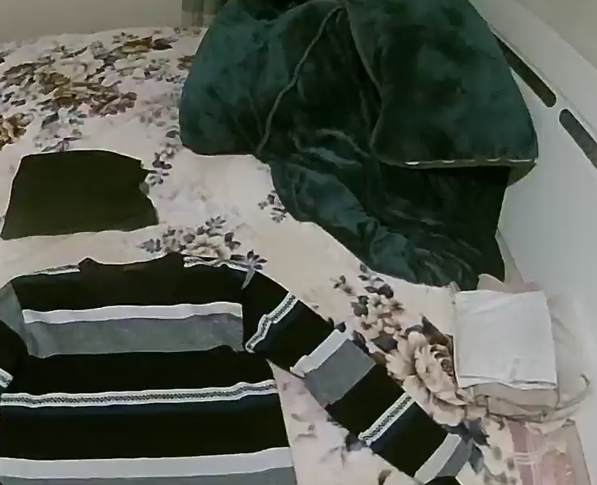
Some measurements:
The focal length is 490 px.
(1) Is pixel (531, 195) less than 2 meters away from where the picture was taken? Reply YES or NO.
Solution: YES
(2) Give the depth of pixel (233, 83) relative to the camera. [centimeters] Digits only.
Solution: 116.7
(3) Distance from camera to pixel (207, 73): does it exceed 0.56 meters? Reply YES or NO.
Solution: YES
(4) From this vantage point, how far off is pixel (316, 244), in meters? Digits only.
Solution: 1.070
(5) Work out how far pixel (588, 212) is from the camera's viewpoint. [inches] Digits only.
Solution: 36.8
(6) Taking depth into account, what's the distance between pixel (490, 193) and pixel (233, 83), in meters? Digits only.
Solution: 0.689
